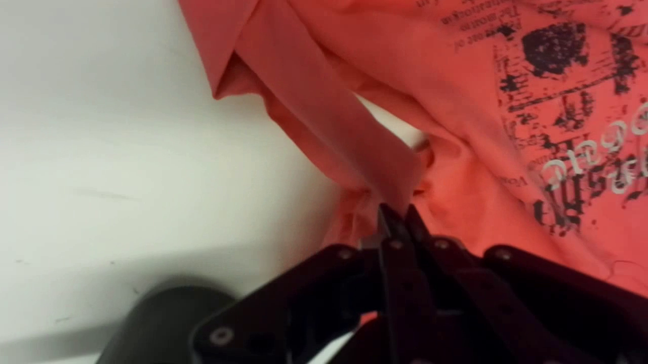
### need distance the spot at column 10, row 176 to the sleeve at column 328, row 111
~0.212 m

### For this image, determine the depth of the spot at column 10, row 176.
The camera is 0.237 m from the spot at column 10, row 176.

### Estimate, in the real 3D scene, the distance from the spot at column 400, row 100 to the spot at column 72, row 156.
It's about 0.218 m.

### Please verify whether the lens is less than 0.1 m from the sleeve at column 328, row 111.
No

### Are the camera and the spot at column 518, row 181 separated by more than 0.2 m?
Yes

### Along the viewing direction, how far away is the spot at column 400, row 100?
Estimated at 0.255 m.

